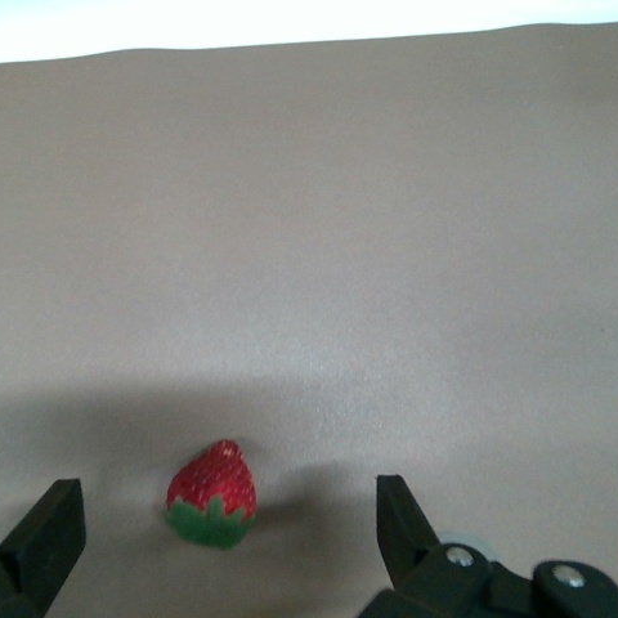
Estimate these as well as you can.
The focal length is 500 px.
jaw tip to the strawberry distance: 0.3 inches
